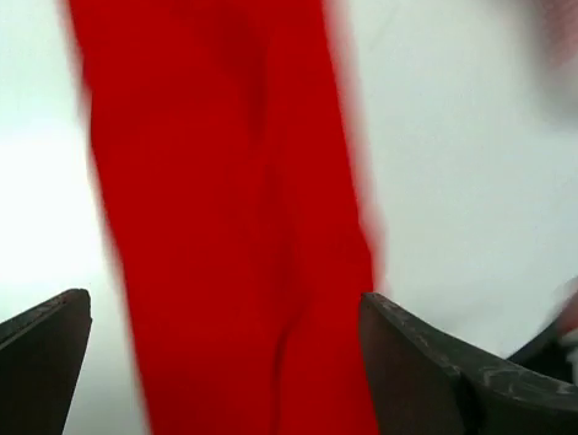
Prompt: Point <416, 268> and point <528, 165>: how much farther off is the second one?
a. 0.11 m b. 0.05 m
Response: a

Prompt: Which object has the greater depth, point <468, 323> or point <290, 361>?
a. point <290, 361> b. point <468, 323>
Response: b

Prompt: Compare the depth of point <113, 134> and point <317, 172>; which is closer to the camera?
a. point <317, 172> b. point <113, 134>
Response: b

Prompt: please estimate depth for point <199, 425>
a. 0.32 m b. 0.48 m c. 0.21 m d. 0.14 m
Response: a

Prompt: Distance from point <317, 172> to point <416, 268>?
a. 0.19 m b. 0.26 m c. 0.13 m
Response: c

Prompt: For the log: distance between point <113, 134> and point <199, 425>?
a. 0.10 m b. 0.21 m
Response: b

